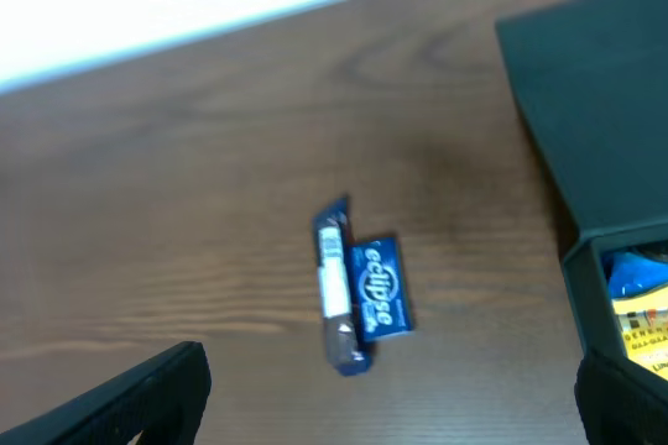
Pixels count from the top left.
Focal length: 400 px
left shift needed to align gripper with the lid?
[A] Yes
[B] No

B

Is the blue Eclipse gum pack seen at column 379, row 282 inside 0.3 m of the manipulator's finger tips?
[A] Yes
[B] No

A

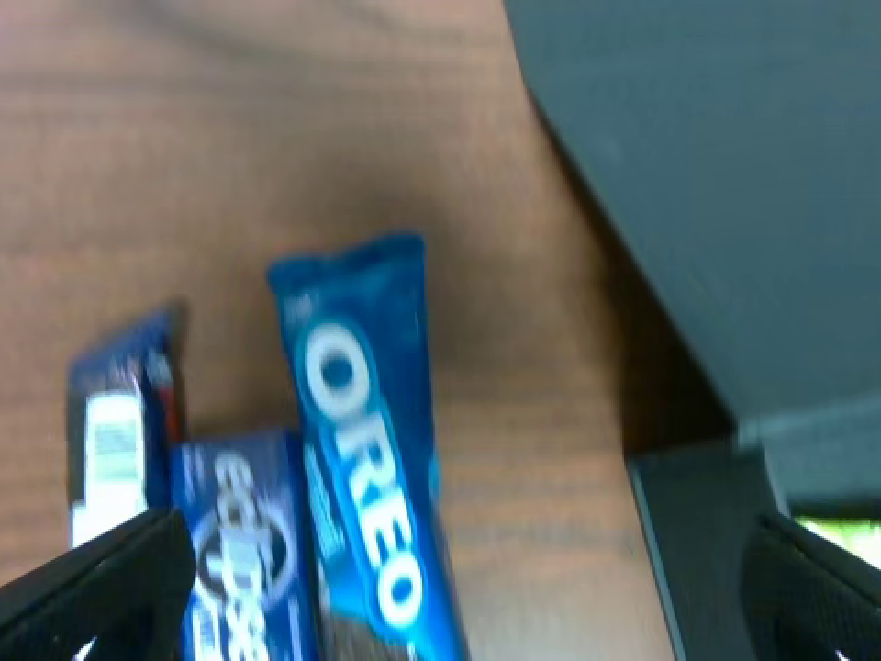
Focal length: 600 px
left shift needed to align gripper with the bar packet seen at column 123, row 410?
[A] No
[B] Yes

B

Is the Oreo packet seen at column 349, row 294 inside 0.068 m of the manipulator's finger tips?
[A] Yes
[B] No

B

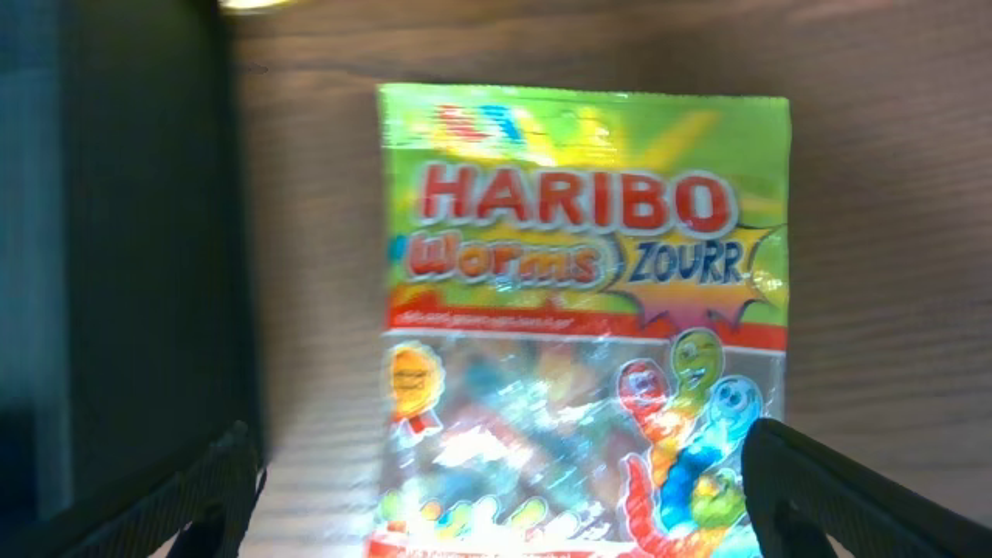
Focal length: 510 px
left shift needed to align gripper with the Haribo bag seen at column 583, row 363?
[A] No
[B] Yes

A

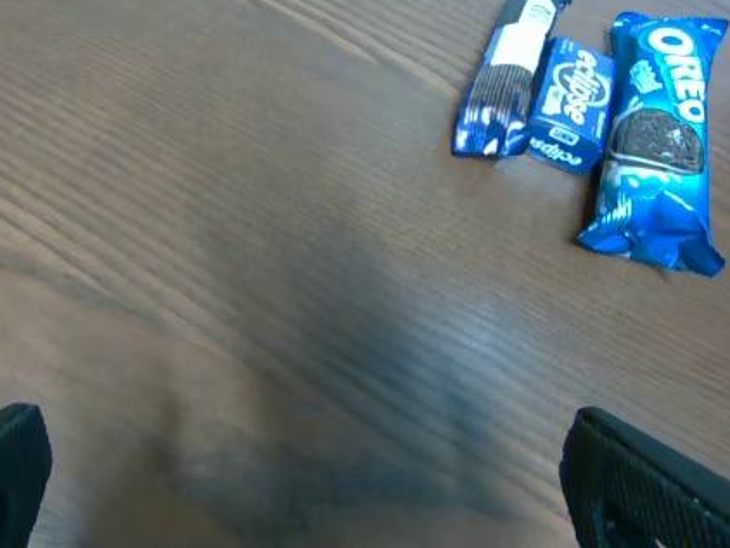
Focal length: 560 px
left shift needed to align gripper with the blue Eclipse gum pack seen at column 568, row 121?
[A] No
[B] Yes

A

